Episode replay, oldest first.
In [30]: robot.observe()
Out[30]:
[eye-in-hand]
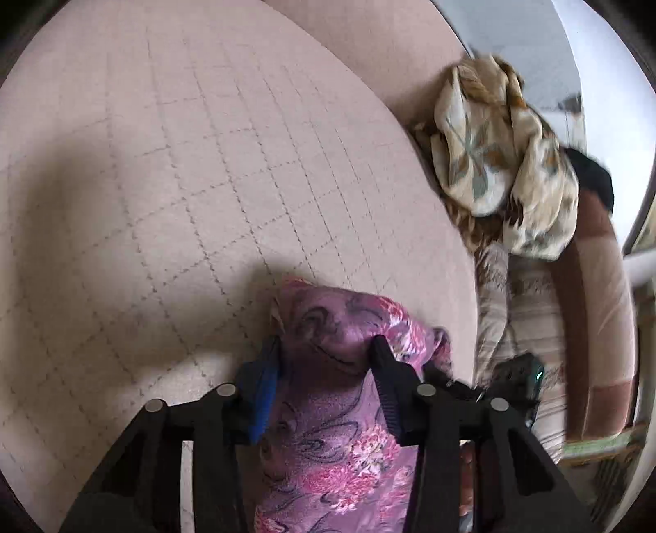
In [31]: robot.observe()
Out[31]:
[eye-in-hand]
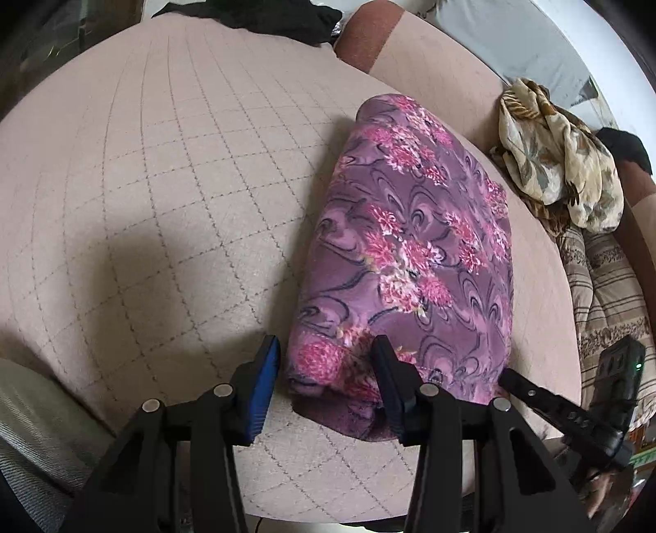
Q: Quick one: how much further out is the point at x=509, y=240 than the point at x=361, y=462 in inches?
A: The point at x=509, y=240 is farther by 4.1 in.
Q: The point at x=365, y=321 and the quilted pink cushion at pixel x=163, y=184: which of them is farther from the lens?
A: That would be the quilted pink cushion at pixel x=163, y=184.
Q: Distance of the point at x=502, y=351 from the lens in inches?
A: The point at x=502, y=351 sits about 6.4 in away.
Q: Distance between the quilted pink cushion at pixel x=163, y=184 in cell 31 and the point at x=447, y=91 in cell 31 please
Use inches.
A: 23.6 in or so.
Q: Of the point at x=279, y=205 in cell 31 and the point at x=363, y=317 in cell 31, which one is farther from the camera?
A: It's the point at x=279, y=205 in cell 31.
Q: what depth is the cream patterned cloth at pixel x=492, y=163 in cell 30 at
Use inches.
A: Estimated at 13.6 in.
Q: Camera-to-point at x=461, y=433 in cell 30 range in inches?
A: It's 2.4 in away.
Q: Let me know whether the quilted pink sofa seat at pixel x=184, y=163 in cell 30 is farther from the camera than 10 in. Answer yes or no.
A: no
